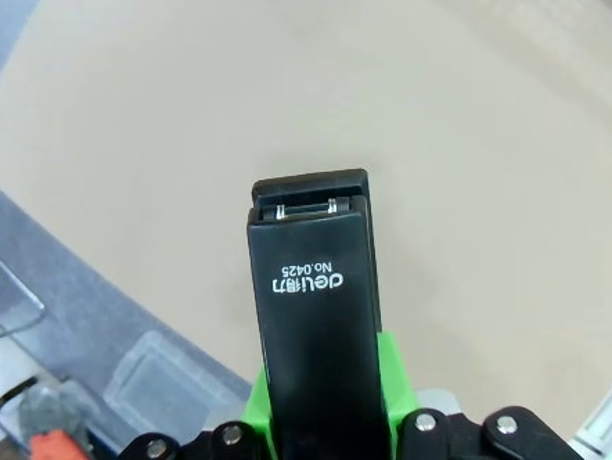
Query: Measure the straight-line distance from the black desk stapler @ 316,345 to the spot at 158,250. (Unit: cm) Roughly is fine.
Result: 30 cm
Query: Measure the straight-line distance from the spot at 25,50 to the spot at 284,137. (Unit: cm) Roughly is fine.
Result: 25 cm
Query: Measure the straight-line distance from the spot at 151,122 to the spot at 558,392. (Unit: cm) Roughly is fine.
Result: 39 cm
